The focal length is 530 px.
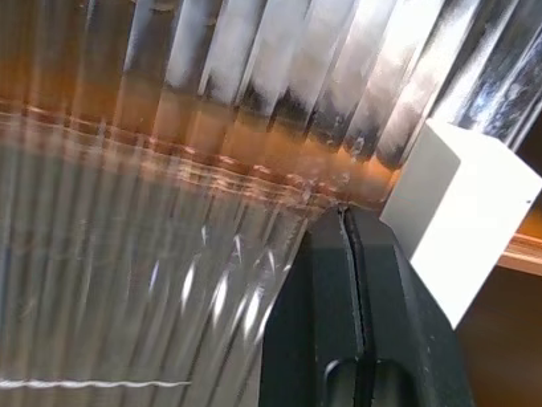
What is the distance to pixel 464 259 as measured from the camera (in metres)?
0.098

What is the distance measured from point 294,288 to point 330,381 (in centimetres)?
1.7

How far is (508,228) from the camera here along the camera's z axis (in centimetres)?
9.6

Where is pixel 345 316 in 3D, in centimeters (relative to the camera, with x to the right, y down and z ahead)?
(1.1, 1.6, 7.4)

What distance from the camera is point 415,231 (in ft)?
0.324

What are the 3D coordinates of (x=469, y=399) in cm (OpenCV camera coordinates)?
(2.6, 2.6, 6.8)

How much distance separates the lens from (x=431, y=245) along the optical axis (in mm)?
96

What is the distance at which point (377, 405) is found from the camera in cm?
7.1

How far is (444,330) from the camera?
0.074 metres

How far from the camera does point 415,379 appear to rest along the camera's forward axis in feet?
0.220

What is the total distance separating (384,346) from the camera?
0.070 m

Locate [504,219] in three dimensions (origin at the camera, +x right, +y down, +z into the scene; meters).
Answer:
(0.044, 0.003, 0.095)

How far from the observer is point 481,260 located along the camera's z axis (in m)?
0.099

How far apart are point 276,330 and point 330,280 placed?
11 millimetres
